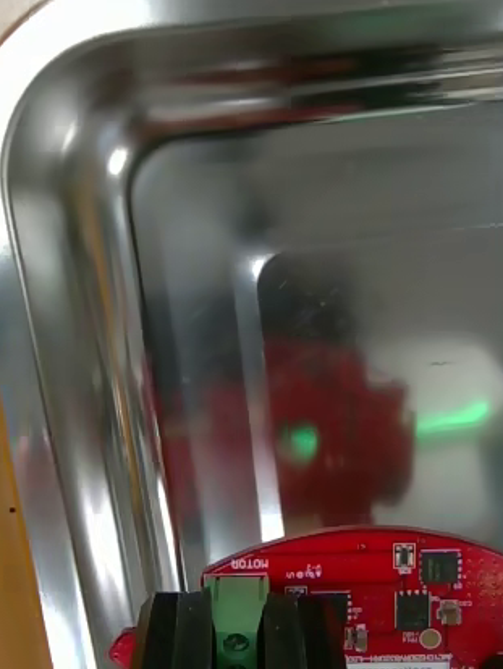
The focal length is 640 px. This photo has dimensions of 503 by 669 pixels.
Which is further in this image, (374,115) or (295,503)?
(295,503)

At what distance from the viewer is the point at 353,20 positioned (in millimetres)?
119

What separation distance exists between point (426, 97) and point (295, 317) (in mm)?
61

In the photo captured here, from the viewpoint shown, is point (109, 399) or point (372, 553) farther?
point (109, 399)

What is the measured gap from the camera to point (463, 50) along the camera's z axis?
0.138m

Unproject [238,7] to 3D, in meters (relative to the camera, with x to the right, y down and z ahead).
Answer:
(-0.002, -0.061, 0.116)

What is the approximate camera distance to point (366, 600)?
0.118 m

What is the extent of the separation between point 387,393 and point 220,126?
0.258ft

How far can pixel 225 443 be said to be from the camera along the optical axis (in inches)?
6.57

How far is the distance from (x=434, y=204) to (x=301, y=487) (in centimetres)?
8.0

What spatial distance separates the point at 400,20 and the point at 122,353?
0.097 metres

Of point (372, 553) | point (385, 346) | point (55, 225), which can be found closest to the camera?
point (372, 553)

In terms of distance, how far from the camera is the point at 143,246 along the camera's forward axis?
0.155 metres

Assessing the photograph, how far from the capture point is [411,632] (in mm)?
118

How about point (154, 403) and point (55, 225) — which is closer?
point (55, 225)

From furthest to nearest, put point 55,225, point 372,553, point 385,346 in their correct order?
point 385,346 → point 55,225 → point 372,553

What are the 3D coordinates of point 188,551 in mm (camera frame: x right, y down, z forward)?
(-17, 59, 174)

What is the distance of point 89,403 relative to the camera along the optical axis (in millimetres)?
149

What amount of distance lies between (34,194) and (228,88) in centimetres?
4.9

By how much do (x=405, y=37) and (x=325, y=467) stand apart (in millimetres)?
105

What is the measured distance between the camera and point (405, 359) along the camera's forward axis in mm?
163

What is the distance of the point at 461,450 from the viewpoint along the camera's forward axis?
0.556 ft

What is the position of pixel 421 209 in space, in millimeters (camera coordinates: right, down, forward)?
(41, -31, 154)
